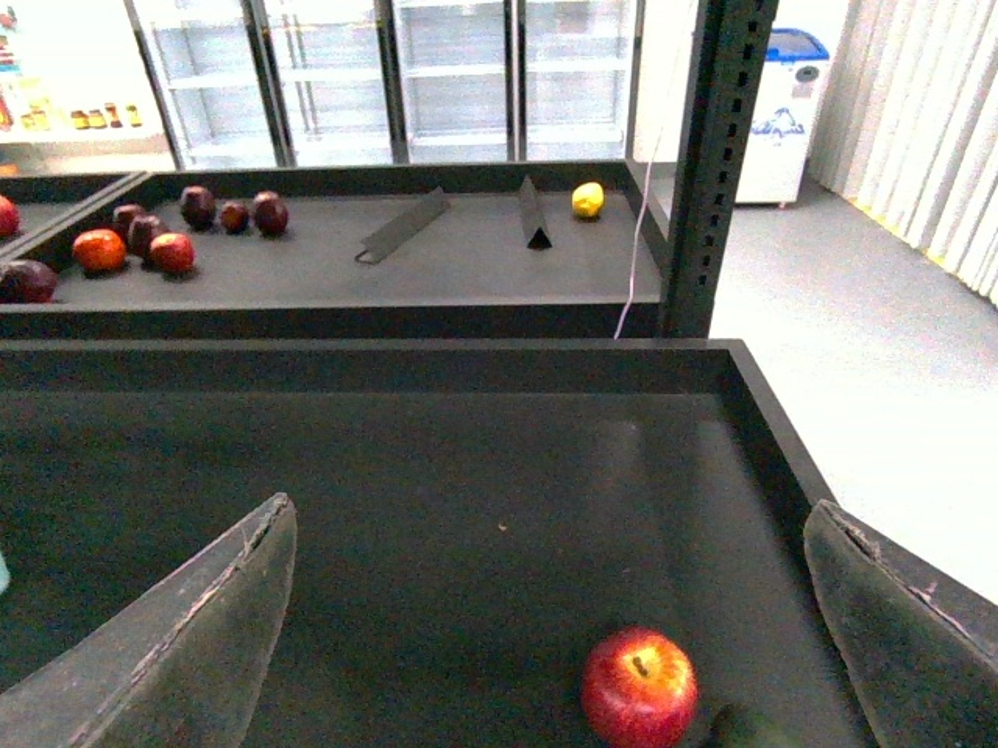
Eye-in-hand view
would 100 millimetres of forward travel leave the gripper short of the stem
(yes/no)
yes
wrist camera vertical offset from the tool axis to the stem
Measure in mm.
316 millimetres down
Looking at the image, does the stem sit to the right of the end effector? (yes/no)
yes
